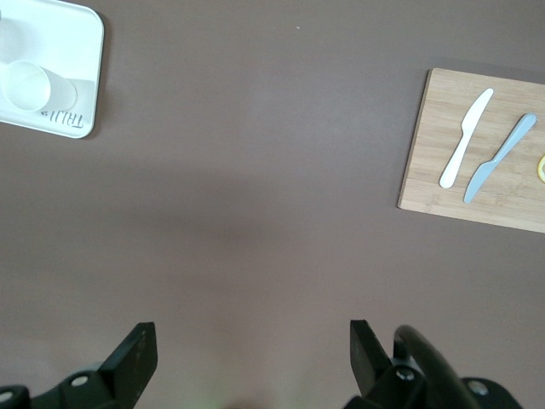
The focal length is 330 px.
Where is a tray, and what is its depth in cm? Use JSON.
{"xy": [509, 200], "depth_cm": 56.6}
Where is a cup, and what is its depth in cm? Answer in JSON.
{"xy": [32, 89], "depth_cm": 55.3}
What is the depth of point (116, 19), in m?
0.558
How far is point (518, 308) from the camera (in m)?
0.615
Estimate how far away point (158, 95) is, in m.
0.578
